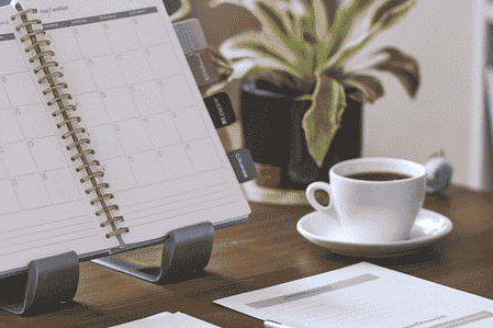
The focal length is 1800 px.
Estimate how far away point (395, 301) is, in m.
1.507
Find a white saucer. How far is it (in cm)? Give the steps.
Pixel: (344, 246)
Edges: (301, 235), (451, 229)
Span in pixels = √((451 - 301)² + (235 - 229)²) = 150 px
Actual span ≈ 13.9 cm
Distance from the camera = focal length · actual span / span in pixels = 1800 · 13.9 / 150 = 166.8 cm
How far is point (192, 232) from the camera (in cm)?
155.5
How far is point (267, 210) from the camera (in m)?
1.772
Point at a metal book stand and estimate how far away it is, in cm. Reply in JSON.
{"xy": [64, 274], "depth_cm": 148.7}
